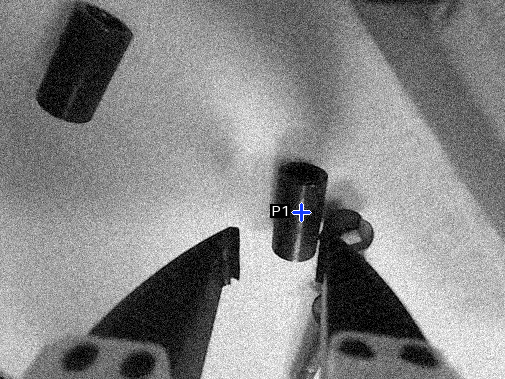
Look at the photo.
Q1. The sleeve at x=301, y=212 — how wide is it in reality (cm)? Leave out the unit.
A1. 1.7

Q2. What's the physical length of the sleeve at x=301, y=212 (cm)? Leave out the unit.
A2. 3.5

